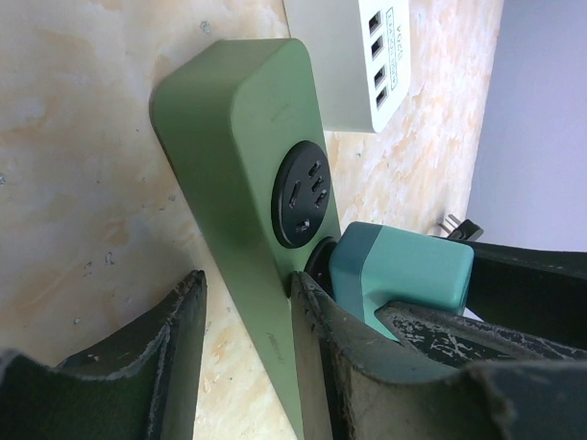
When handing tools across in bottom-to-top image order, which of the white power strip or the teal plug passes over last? the white power strip
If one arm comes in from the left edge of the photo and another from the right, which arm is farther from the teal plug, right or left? left
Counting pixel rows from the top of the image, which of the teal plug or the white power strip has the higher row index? the teal plug
